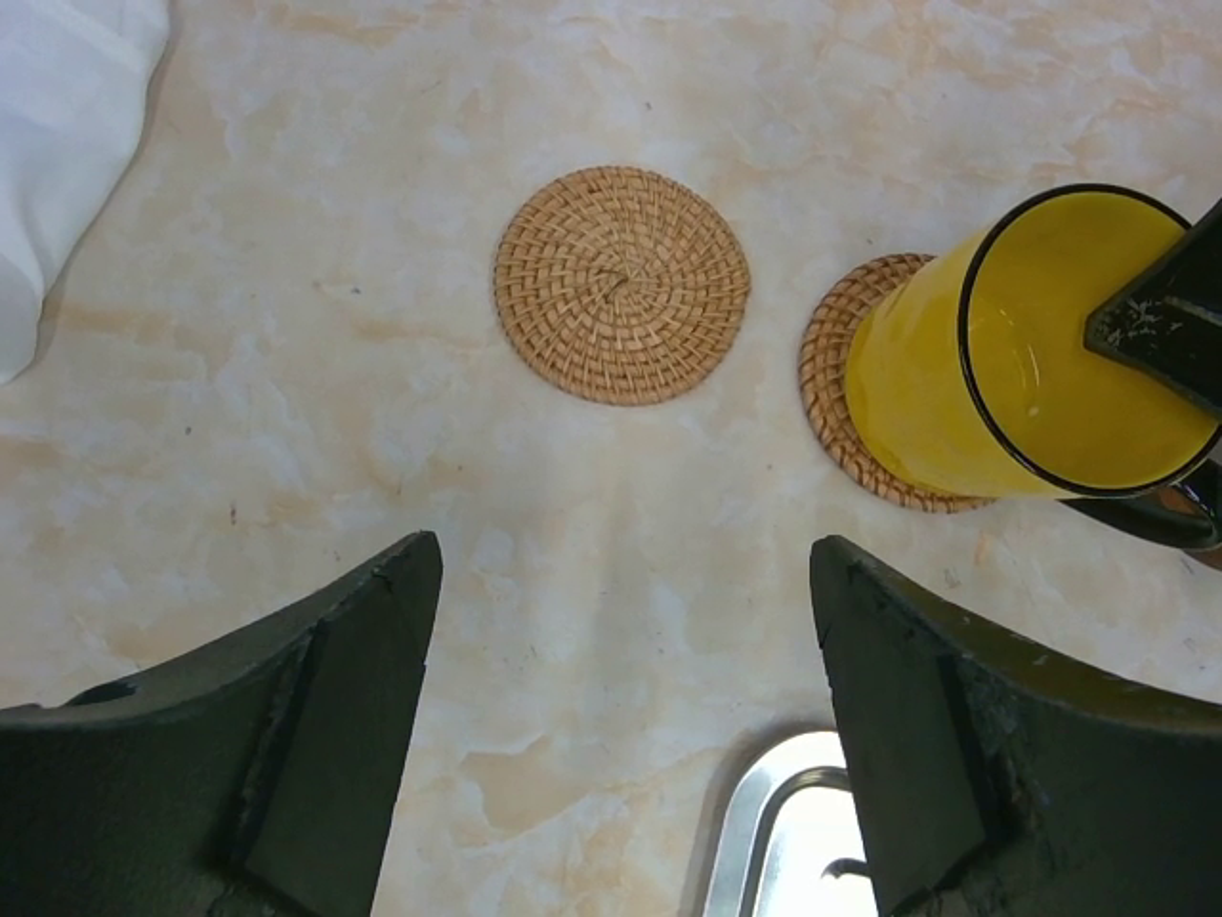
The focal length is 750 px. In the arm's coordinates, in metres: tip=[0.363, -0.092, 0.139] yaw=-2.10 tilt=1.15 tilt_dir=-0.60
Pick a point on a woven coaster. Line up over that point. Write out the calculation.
Woven coaster: at (621, 281)
Spot straight below the gripper: (579, 605)
Offset right in the image ~ 0.014 m
Offset up in the image ~ 0.123 m
Image right, in the arm's axes = (cos(yaw), sin(yaw)) = (cos(-2.10), sin(-2.10)) = (-0.505, -0.863)
Image up, in the arm's axes = (-sin(yaw), cos(yaw)) = (0.863, -0.505)
Move = offset right * image right + offset up * image up = 0.014 * (-0.505, -0.863) + 0.123 * (0.863, -0.505) = (0.099, -0.074) m
New position = tip + move = (0.363, -0.092) + (0.099, -0.074) = (0.462, -0.166) m
Length of the move = sqrt(0.099**2 + (-0.074)**2) = 0.124 m
Lined up before the move (within 0.02 m)? 0.124 >= 0.02, so no
